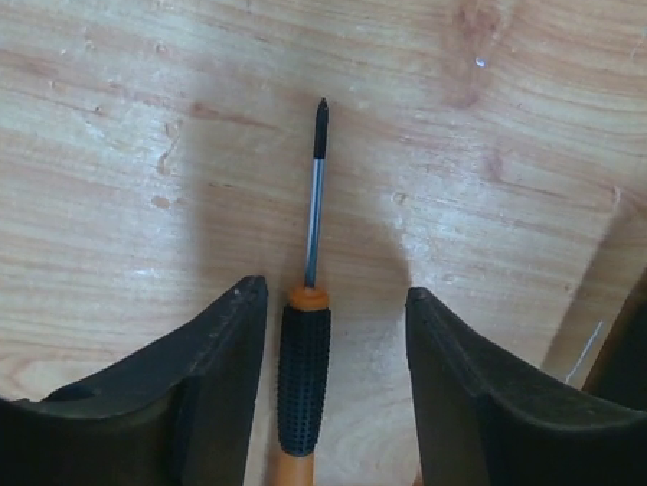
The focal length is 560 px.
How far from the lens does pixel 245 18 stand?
12.9 cm

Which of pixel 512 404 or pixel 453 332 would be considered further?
pixel 453 332

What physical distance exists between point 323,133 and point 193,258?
47mm

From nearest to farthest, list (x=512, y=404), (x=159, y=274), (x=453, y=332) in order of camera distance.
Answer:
(x=512, y=404) → (x=453, y=332) → (x=159, y=274)

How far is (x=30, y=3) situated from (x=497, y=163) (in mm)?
118

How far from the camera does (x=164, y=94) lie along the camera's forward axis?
13.4 cm

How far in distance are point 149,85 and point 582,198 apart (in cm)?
11.6

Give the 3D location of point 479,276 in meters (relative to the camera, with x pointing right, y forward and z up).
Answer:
(0.043, 0.156, -0.009)

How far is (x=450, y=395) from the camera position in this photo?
92 mm

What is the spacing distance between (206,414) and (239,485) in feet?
0.144

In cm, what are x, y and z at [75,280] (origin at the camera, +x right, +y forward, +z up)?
(-6.4, 14.7, -1.0)

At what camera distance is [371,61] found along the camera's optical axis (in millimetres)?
135

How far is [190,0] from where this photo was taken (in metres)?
0.127

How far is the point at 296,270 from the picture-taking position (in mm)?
151

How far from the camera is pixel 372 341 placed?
0.525 feet

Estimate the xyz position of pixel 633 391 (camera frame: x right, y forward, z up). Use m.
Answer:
(0.083, 0.148, -0.040)

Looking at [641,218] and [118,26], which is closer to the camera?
[118,26]

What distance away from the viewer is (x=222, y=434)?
4.16 inches

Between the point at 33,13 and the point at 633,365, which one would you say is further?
the point at 633,365

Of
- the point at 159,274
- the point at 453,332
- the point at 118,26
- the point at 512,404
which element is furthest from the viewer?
the point at 159,274

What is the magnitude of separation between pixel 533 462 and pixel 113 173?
117mm

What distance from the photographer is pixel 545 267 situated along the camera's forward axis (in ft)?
0.514

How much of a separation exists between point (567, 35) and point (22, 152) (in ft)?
0.447
